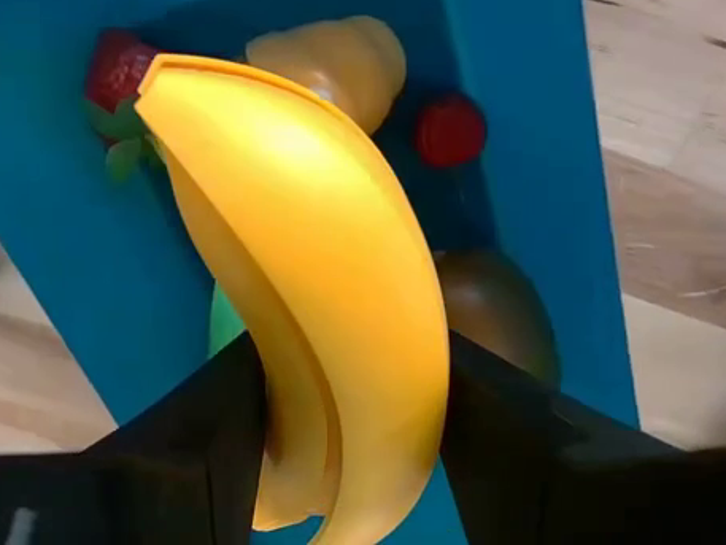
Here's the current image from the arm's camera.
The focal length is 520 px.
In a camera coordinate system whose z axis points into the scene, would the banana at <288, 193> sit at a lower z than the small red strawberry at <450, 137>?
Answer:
Yes
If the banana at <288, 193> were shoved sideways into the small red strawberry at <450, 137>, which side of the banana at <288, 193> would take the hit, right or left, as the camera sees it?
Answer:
Right
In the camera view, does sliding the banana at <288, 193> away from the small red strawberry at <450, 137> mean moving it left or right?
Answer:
Left
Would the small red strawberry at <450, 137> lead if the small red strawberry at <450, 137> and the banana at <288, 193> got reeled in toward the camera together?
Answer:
No
